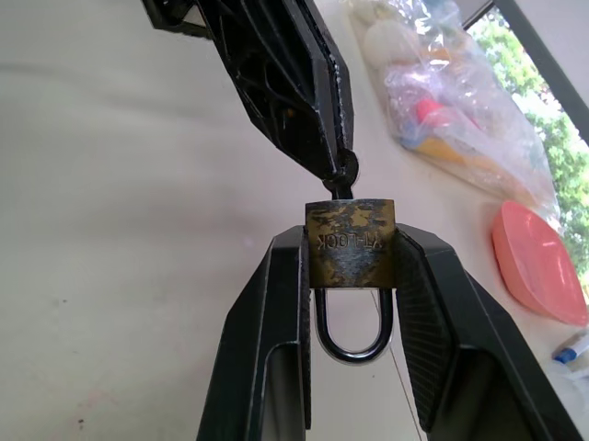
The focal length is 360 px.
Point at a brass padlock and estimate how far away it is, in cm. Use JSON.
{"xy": [350, 242], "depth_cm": 9.6}
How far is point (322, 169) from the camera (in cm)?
11.0
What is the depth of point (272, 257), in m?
0.08
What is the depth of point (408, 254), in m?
0.08
